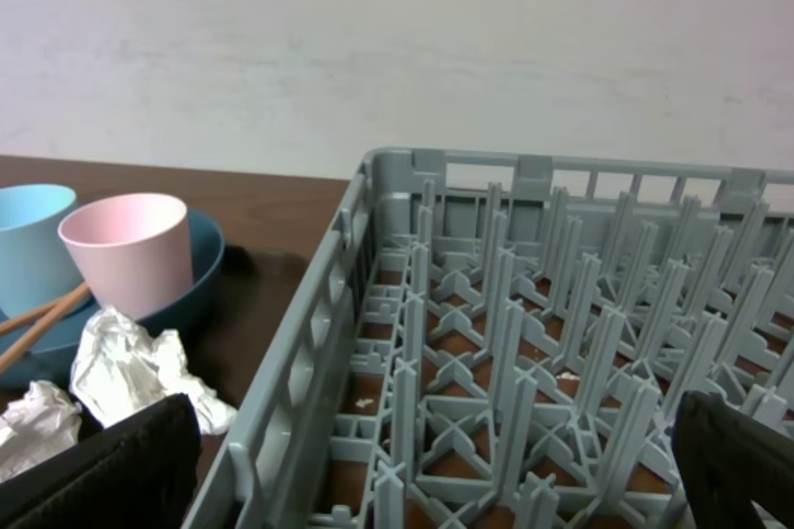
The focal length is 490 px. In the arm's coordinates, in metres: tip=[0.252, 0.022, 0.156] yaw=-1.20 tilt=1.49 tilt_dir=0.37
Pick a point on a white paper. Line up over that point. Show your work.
White paper: pixel (130, 371)
Where the gripper would land: below the picture
Offset right in the picture ~ -0.165 m
Offset up in the picture ~ 0.138 m
Picture right, in the arm's axes = (cos(yaw), sin(yaw)) = (cos(-1.20), sin(-1.20)) = (0.362, -0.932)
Picture up, in the arm's axes = (-sin(yaw), cos(yaw)) = (0.932, 0.362)
Move = offset right * picture right + offset up * picture up = -0.165 * (0.362, -0.932) + 0.138 * (0.932, 0.362) = (0.069, 0.204) m
Target = tip + move = (0.252, 0.022) + (0.069, 0.204) = (0.321, 0.226) m
Length of the move = sqrt(0.069**2 + 0.204**2) = 0.215 m
Lined up before the move (within 0.02 m)? 0.215 >= 0.02, so no
